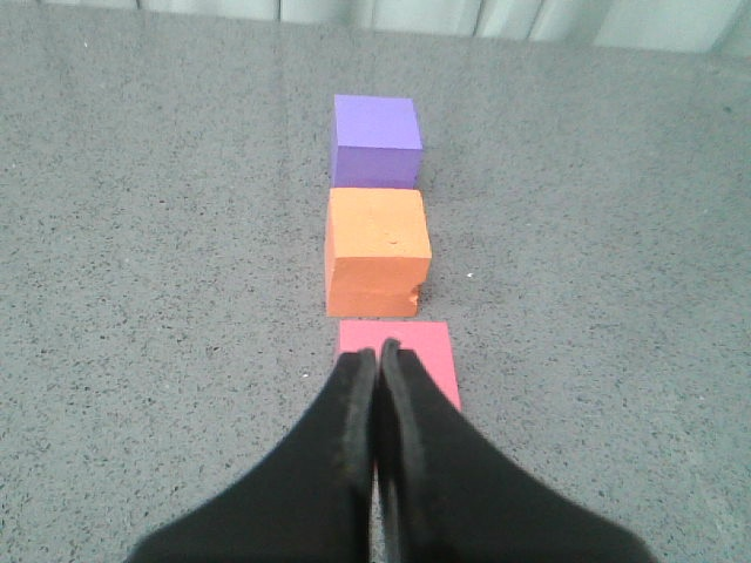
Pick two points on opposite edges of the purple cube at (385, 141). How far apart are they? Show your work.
True size: about 6.4 cm
Endpoints: (332, 141), (420, 141)
Size in pixels = 420 - 332 = 88 px
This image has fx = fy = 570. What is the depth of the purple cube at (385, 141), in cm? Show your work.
Distance = focal length * true size / size in pixels = 570 * 6.4 / 88 = 41.5 cm
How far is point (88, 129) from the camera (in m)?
0.475
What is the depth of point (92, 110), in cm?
49.1
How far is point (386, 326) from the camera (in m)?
0.309
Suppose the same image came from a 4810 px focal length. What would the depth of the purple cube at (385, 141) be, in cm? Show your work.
Distance = focal length * true size / size in pixels = 4810 * 6.4 / 88 = 349.8 cm
